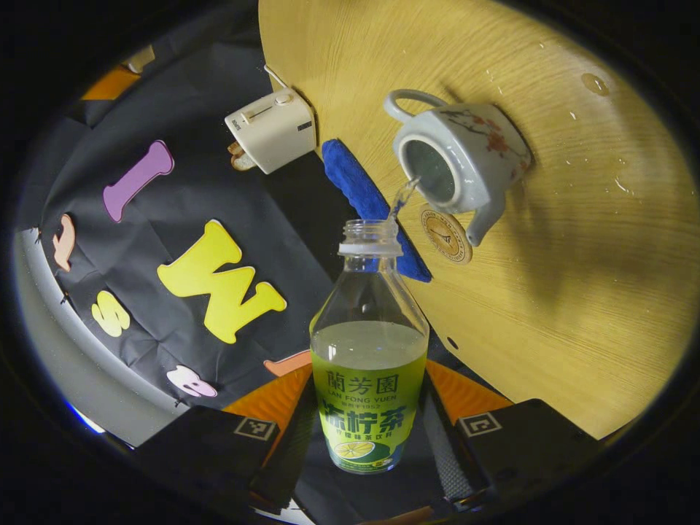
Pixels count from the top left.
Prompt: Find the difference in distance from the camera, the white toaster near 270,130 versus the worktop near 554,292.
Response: 17 cm

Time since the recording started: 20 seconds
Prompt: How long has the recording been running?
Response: 20 seconds

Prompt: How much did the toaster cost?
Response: Can't tell from the photo.

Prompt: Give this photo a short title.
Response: Gripper Holding Bottle Near Tilted Pot

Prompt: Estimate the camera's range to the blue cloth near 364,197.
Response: 41 cm

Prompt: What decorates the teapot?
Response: It has a painted branch with reddish blossoms on its side.

